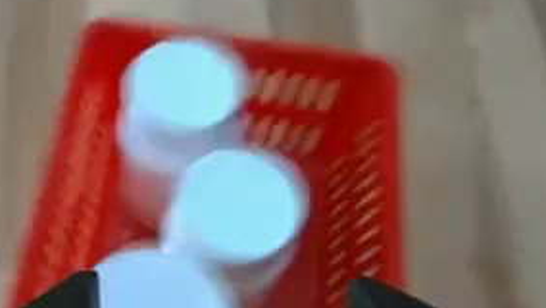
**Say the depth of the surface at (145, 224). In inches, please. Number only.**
9.3

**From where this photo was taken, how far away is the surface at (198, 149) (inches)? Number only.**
7.6

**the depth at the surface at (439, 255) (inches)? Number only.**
10.2

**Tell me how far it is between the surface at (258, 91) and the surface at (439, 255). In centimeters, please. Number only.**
9.8

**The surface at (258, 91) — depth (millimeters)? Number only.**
237

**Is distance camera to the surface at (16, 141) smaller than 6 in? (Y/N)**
N.

